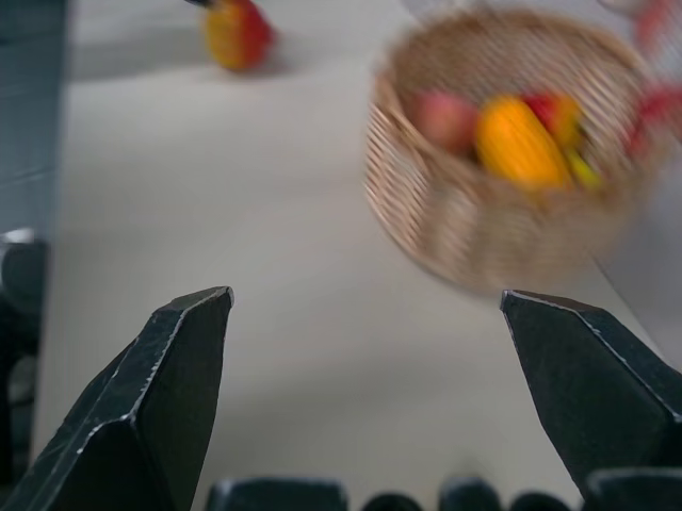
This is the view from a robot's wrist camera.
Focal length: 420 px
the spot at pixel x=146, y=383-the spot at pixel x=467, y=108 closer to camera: spot at pixel x=146, y=383
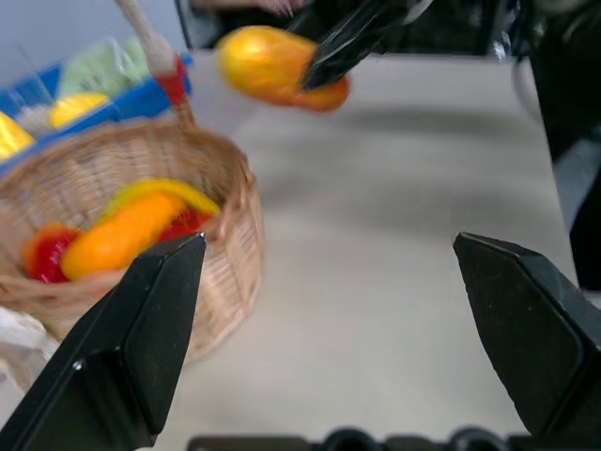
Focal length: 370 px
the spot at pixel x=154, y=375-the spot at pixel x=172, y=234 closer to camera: spot at pixel x=154, y=375
